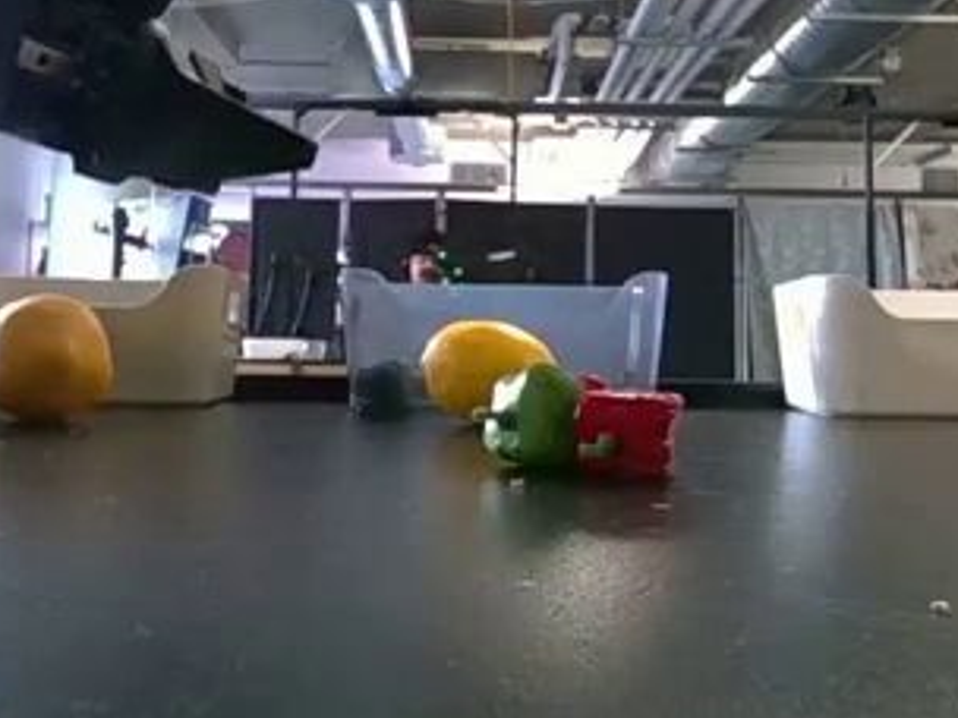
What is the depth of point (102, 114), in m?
0.399
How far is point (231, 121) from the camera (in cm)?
41.3
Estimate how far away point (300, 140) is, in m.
0.415
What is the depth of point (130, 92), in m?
0.400
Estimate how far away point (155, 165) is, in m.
0.409
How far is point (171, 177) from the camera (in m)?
0.437
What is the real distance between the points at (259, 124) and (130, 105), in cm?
5.0
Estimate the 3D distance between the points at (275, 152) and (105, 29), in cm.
8.2
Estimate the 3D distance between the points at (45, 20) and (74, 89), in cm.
2.9
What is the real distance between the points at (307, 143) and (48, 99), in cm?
9.8
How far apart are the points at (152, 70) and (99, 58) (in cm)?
2.0
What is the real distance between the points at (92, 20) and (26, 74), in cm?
4.7
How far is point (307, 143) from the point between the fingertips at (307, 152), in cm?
0.5
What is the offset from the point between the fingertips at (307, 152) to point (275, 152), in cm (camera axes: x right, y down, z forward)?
-1.2, 0.0, -0.5
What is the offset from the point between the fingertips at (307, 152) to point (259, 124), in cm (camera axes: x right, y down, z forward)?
-1.8, -1.1, -0.5
